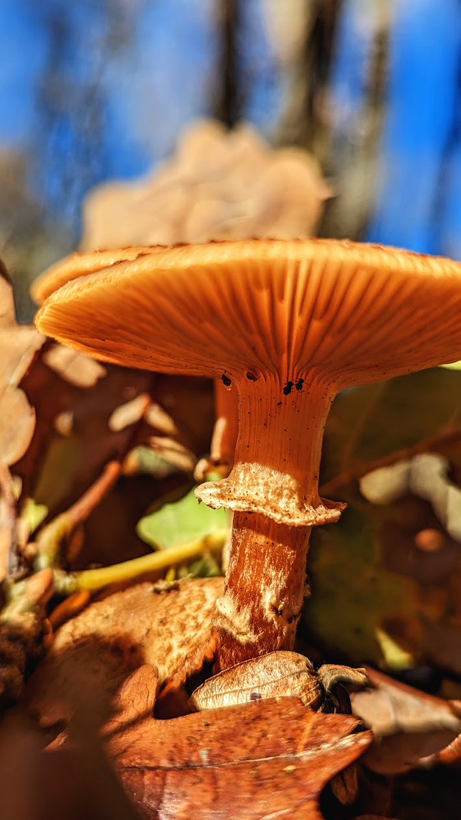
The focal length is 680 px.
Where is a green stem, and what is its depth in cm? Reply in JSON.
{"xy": [139, 566], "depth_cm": 13.8}
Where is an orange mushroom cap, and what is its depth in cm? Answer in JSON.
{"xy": [81, 268], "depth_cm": 10.6}
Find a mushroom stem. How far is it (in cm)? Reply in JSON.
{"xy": [270, 513], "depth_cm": 11.1}
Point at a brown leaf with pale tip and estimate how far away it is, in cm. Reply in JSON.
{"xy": [126, 644], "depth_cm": 11.9}
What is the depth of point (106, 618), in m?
0.126
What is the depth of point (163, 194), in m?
0.169
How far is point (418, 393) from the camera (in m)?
0.144
